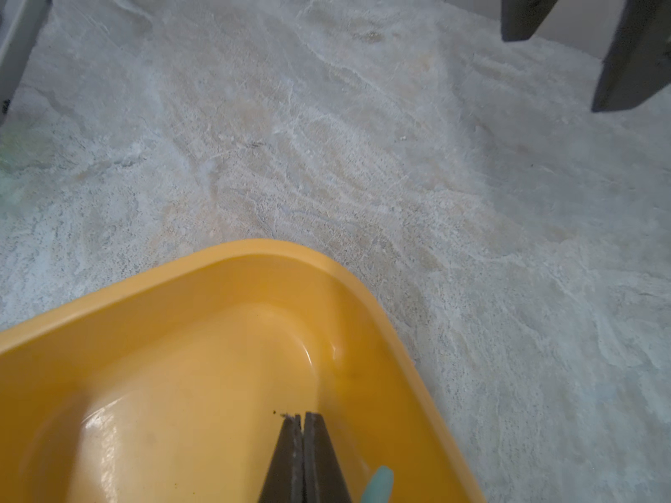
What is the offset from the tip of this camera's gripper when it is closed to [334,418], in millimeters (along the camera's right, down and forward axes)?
(10, 22, 45)

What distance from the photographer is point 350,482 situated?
0.132 metres

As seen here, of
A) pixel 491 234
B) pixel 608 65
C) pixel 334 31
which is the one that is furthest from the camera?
pixel 334 31

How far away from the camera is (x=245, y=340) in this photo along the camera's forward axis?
0.454 ft

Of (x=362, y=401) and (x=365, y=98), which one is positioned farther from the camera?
(x=365, y=98)

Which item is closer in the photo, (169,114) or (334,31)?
(169,114)

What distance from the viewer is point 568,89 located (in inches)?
13.51

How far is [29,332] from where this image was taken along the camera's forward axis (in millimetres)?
64

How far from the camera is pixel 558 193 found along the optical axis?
27.9 cm

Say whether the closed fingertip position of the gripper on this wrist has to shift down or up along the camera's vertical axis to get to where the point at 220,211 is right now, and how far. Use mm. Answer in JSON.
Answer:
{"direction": "up", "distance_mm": 78}

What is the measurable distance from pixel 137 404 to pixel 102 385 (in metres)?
0.017

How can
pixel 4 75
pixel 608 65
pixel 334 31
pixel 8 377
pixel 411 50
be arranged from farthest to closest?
1. pixel 411 50
2. pixel 334 31
3. pixel 4 75
4. pixel 608 65
5. pixel 8 377

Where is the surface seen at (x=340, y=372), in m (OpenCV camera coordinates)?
(0.002, 0.056, 0.137)

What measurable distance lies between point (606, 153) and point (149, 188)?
421mm

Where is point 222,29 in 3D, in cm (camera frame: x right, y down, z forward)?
(-8.9, -16.0, 21.7)

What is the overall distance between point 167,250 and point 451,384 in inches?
7.38

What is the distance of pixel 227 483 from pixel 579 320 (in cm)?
26.8

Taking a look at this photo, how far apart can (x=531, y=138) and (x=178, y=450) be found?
358 mm

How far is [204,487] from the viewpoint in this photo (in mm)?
115

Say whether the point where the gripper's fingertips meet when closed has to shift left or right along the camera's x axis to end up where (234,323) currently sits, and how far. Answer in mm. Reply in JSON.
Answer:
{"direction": "left", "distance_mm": 41}

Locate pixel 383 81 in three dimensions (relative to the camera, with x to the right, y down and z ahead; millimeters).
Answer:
(41, -139, 263)

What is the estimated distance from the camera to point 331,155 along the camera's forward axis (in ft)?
0.704

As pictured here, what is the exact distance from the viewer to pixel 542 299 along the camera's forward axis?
23.5 centimetres

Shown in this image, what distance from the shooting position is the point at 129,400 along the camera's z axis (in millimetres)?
115

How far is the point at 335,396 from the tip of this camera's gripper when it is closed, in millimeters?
50

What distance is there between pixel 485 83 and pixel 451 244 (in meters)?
0.181

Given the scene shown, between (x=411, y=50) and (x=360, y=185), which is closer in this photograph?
(x=360, y=185)
